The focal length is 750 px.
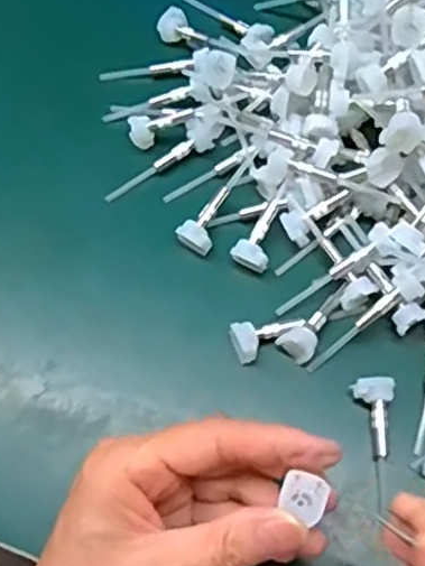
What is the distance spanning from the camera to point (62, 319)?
37.6 cm

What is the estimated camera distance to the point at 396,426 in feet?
1.125

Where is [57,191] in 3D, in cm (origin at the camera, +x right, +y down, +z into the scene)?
(-8.5, -5.1, 41.1)

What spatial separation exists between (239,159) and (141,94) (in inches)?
3.04

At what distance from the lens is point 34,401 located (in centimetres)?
35.7

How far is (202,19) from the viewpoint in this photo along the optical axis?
17.96 inches

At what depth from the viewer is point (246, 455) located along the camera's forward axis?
278mm

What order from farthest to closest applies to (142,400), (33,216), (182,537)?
1. (33,216)
2. (142,400)
3. (182,537)

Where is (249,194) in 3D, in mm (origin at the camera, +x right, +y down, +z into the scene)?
(20, -47, 399)

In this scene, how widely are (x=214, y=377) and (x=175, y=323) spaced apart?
34 mm

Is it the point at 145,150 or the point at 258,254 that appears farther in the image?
the point at 145,150

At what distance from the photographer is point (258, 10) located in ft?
1.492

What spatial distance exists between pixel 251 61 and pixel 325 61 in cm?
5.4

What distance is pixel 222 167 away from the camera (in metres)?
0.404

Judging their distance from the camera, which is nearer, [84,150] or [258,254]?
[258,254]

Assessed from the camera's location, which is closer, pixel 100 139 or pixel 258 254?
pixel 258 254

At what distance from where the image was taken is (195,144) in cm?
40.9

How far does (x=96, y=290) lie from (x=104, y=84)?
0.132m

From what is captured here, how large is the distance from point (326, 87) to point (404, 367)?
14.5 centimetres

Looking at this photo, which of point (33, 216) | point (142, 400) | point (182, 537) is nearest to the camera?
point (182, 537)

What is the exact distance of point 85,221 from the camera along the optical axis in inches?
15.73

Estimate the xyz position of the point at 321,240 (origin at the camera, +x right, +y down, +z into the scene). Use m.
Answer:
(0.055, -0.022, 0.377)
